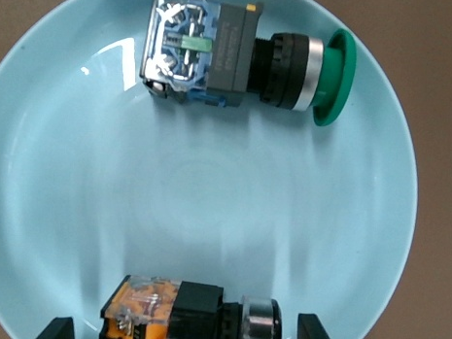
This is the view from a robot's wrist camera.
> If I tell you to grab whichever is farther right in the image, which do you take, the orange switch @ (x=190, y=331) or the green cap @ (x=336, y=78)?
the green cap
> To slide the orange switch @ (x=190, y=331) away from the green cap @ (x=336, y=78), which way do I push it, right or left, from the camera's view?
left
